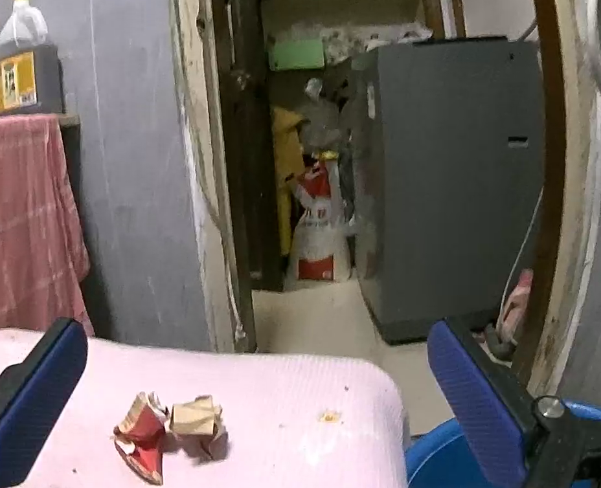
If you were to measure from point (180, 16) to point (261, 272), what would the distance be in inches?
44.37

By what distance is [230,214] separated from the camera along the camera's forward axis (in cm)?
72.2

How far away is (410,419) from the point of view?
87.9cm

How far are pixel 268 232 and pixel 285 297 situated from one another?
26.2 cm

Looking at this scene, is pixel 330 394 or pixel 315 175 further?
pixel 315 175

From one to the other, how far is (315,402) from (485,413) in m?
0.204

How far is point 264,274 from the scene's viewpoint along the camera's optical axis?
1.573 m

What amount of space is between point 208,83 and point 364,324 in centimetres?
94.7

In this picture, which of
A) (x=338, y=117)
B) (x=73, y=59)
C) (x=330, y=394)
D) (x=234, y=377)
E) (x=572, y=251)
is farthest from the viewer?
(x=338, y=117)

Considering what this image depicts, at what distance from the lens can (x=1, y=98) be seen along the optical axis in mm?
516

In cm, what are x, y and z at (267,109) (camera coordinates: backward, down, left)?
(-142.8, -50.5, 11.9)

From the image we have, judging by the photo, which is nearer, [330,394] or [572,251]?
[330,394]

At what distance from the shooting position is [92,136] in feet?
2.034

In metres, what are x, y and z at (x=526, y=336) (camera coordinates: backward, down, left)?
(-0.830, 0.232, -0.549)

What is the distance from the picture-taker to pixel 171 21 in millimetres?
555

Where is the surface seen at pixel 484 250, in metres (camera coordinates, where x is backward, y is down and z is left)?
(-1.038, 0.026, -0.521)

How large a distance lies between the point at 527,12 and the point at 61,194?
1.284 metres

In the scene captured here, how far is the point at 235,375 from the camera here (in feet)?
1.011

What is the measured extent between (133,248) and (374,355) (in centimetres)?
76.3

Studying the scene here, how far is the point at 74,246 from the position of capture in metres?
0.600

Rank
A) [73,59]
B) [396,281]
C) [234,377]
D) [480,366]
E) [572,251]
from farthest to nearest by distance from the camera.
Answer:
[396,281]
[572,251]
[73,59]
[234,377]
[480,366]

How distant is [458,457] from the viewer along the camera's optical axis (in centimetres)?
34.3

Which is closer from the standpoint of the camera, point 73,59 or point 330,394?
point 330,394
